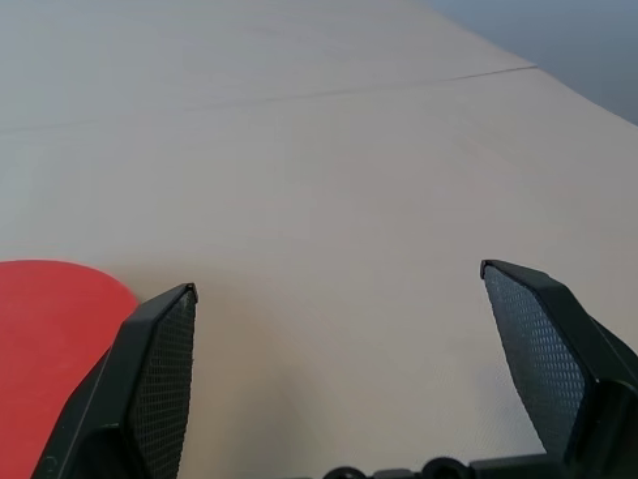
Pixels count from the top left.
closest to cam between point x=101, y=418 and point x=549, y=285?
point x=101, y=418
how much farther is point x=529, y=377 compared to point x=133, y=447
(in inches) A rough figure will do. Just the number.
1
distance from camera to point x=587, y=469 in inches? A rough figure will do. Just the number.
3
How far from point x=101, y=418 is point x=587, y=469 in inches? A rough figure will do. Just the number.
3
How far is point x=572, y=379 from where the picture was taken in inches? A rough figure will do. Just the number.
3
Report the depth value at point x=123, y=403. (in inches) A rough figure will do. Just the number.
3
